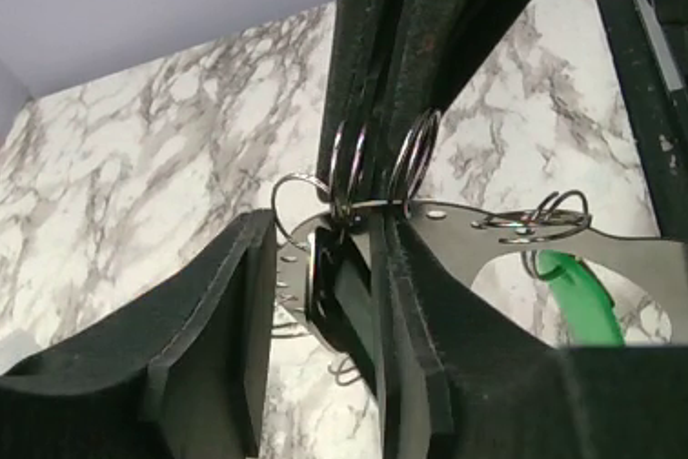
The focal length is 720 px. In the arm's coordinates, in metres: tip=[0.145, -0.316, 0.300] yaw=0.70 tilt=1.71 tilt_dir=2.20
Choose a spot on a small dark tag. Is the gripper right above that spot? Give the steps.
Small dark tag: pixel (341, 306)
Where the gripper would land: (327, 238)
Gap right in the image ≈ 0.000 m
Gap up in the image ≈ -0.013 m
Image right, in the arm's axes = (cos(yaw), sin(yaw)) = (cos(0.70), sin(0.70)) = (0.765, 0.644)
Image up, in the arm's axes = (-sin(yaw), cos(yaw)) = (-0.644, 0.765)
Move = gap right × image right + gap up × image up = 0.000 × (0.765, 0.644) + (-0.013) × (-0.644, 0.765) = (0.008, -0.010) m
Target = tip + move = (0.145, -0.316) + (0.008, -0.010) = (0.153, -0.326) m
Length of the move = √(0.008² + (-0.010)²) = 0.013 m
Lined up (within 0.02 m)? 0.013 < 0.02, so yes
